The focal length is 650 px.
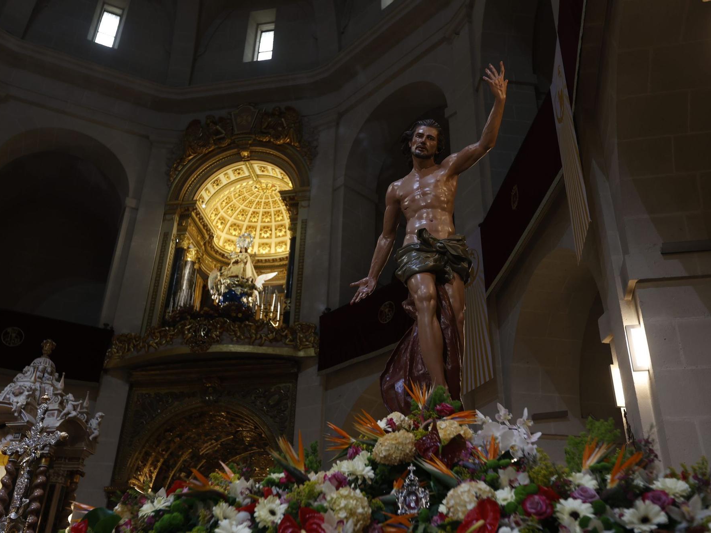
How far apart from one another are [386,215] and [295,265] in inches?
302

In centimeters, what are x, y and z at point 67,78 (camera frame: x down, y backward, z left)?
(-381, -1322, 582)

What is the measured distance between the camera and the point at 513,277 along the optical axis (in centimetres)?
771

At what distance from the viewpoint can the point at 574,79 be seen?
5.01 m

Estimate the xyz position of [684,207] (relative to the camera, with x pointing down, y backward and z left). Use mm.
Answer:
(-424, -4732, -2384)

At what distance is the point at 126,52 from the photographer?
14348 millimetres

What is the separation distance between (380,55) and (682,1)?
862 cm

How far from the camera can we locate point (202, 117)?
45.4 feet

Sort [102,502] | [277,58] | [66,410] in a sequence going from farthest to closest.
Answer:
[277,58], [102,502], [66,410]

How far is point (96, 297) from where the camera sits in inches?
589

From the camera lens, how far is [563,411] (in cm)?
710

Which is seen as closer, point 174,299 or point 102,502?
point 102,502

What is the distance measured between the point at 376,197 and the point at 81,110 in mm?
6205

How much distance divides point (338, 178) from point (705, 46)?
843cm

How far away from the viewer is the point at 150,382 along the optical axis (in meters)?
11.2

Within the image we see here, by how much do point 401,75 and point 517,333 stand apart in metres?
6.33

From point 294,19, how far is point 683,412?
13.1m

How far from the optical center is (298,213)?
1252 centimetres

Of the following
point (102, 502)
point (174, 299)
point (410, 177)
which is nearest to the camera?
point (410, 177)

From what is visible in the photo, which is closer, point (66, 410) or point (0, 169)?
point (66, 410)

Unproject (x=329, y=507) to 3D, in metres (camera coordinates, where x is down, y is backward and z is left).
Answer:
(0.68, -1.86, 0.07)

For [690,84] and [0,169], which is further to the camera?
[0,169]

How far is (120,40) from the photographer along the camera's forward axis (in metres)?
14.4
